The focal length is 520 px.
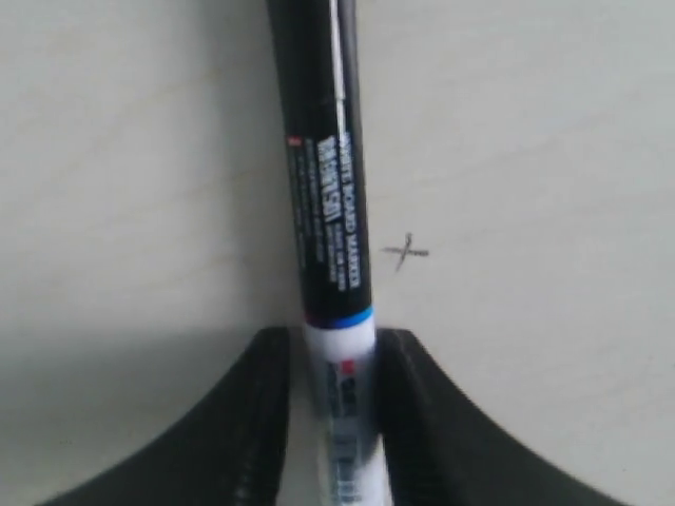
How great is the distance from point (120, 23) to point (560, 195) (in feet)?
0.31

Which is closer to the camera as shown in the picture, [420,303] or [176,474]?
[176,474]

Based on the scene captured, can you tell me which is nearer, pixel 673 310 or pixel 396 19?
pixel 396 19

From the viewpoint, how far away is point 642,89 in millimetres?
102

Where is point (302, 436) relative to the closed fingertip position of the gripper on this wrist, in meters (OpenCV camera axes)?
(-0.010, 0.020, 0.011)

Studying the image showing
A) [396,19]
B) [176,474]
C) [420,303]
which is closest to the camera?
[176,474]

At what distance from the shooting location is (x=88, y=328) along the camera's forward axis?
0.395ft

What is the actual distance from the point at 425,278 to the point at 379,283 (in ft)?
0.03

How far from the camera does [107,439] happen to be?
13.1 centimetres

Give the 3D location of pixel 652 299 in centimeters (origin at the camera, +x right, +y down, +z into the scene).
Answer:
(7.1, 1.6, 11.7)

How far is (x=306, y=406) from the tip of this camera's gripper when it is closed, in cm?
1.6

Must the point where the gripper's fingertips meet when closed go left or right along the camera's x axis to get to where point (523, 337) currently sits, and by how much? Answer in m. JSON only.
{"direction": "right", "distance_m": 0.042}

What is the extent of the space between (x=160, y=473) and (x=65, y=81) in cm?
7.6

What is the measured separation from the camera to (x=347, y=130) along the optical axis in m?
0.09

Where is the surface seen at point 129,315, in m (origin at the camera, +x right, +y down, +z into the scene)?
(-0.047, 0.020, 0.119)

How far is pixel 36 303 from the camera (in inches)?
4.66

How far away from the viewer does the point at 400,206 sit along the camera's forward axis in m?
0.11

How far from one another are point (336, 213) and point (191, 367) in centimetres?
5.8

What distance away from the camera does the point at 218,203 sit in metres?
0.11

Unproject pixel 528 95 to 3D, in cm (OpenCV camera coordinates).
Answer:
(3.8, -2.6, 10.2)

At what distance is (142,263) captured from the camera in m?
0.12

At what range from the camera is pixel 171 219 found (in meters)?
0.11

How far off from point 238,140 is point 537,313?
76 millimetres

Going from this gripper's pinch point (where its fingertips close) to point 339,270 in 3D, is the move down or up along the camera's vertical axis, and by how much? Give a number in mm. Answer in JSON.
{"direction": "up", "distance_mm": 24}

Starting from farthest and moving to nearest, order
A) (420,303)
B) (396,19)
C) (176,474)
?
(420,303)
(396,19)
(176,474)

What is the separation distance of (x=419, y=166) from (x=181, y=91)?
50mm
